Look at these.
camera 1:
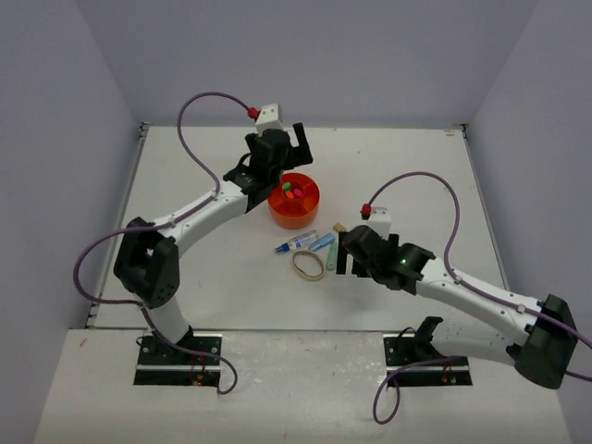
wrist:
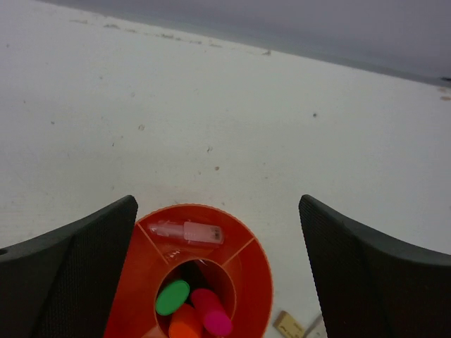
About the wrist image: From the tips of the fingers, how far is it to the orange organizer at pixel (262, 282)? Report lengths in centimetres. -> 13.4
